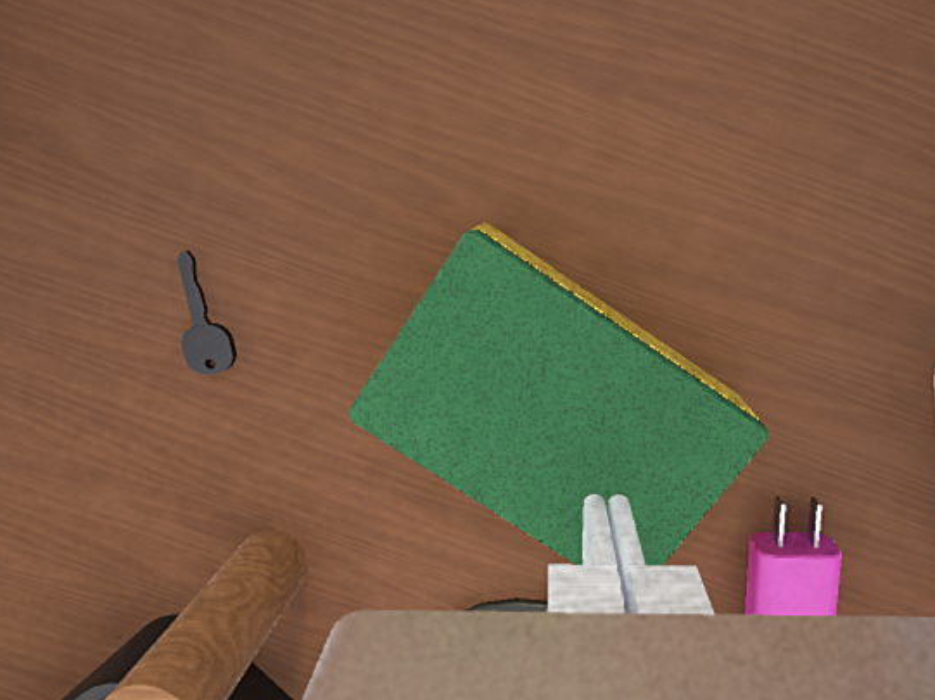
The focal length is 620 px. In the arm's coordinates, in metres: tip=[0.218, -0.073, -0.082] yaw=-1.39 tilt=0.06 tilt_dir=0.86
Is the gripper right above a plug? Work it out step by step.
Plug: at (792, 569)
Where the gripper would land: (601, 497)
Error right in the image ~ 0.071 m
Error up in the image ~ -0.034 m
Image right, in the arm's axes = (cos(yaw), sin(yaw)) = (cos(-1.39), sin(-1.39)) = (0.180, -0.984)
Image up, in the arm's axes = (-sin(yaw), cos(yaw)) = (0.984, 0.180)
Move = error right * image right + error up * image up = 0.071 * (0.180, -0.984) + (-0.034) * (0.984, 0.180) = (-0.021, -0.076) m
New position = tip + move = (0.218, -0.073) + (-0.021, -0.076) = (0.197, -0.149) m
Length of the move = sqrt((-0.021)**2 + (-0.076)**2) = 0.079 m
Lined up (within 0.02 m)? 0.079 >= 0.02, so no
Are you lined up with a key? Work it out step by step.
Key: at (203, 330)
Where the gripper would land: (601, 497)
Error right in the image ~ -0.144 m
Error up in the image ~ 0.045 m
Image right, in the arm's axes = (cos(yaw), sin(yaw)) = (cos(-1.39), sin(-1.39)) = (0.180, -0.984)
Image up, in the arm's axes = (-sin(yaw), cos(yaw)) = (0.984, 0.180)
Move = error right * image right + error up * image up = -0.144 * (0.180, -0.984) + 0.045 * (0.984, 0.180) = (0.018, 0.150) m
New position = tip + move = (0.218, -0.073) + (0.018, 0.150) = (0.236, 0.077) m
Length of the move = sqrt(0.018**2 + 0.150**2) = 0.151 m
Lined up (within 0.02 m)? 0.151 >= 0.02, so no
